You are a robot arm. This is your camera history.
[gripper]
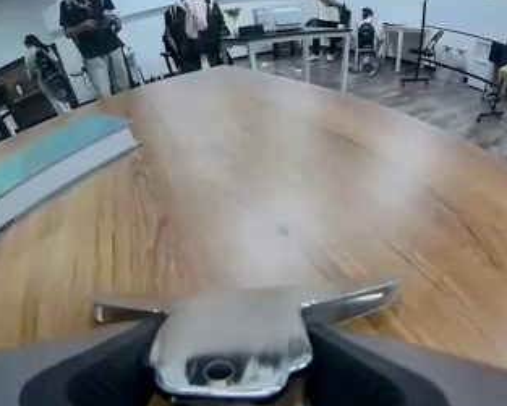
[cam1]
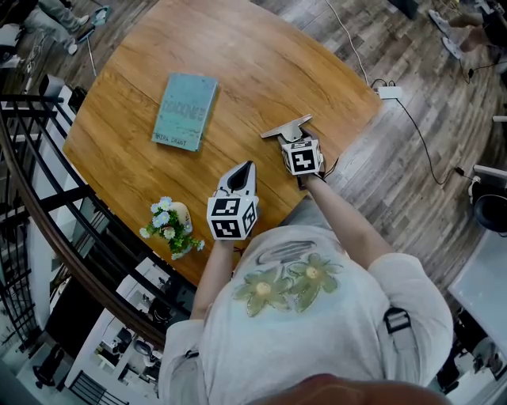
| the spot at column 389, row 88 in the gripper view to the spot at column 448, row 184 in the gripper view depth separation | 2646mm. |
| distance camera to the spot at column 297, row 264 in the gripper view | 144mm. |
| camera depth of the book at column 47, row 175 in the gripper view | 220mm. |
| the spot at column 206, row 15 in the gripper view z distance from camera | 1829mm. |
